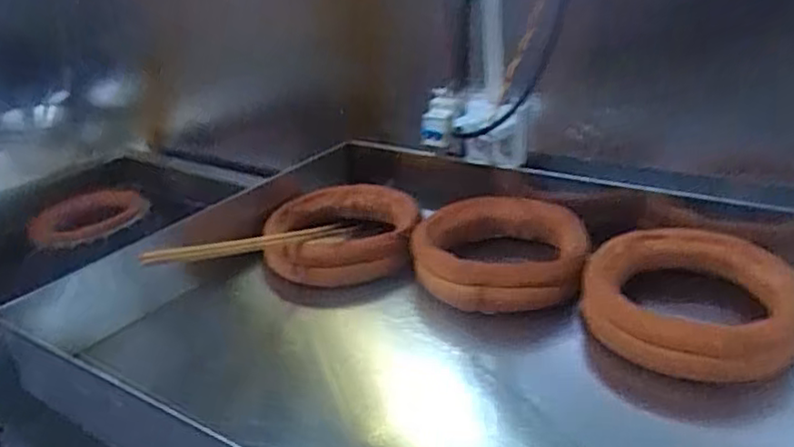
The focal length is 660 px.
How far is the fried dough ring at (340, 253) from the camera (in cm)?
97.6
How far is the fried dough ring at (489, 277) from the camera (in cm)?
88.5
